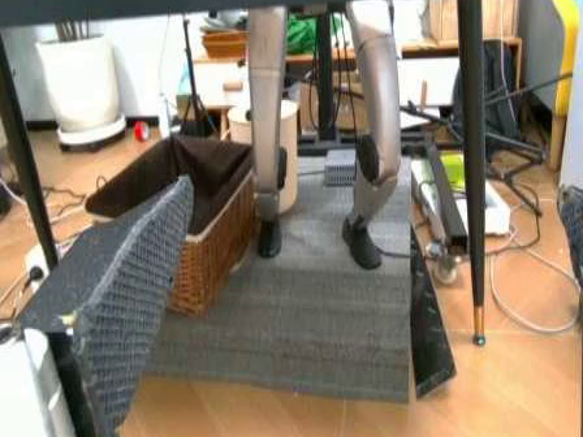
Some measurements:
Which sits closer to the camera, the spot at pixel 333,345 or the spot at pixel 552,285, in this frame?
Looking at the spot at pixel 333,345 and the spot at pixel 552,285, what sits nearer the lens is the spot at pixel 333,345.
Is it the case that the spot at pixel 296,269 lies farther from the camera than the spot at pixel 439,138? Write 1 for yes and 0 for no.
0
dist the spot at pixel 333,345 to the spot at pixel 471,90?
The distance of the spot at pixel 333,345 from the spot at pixel 471,90 is about 0.516 m.
